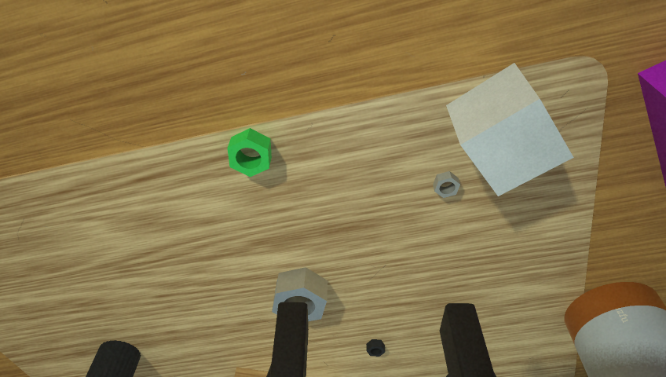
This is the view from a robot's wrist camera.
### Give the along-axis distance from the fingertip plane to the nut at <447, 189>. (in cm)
About 9.5 cm, forward only.

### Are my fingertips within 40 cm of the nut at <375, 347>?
yes

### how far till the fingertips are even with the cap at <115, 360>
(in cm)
The cap at <115, 360> is 8.8 cm ahead.

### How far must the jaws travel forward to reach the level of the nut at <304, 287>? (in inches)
Something like 3.3 in.

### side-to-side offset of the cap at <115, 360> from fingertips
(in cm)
13.6 cm to the left, roughly.

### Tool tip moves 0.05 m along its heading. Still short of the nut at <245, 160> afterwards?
yes

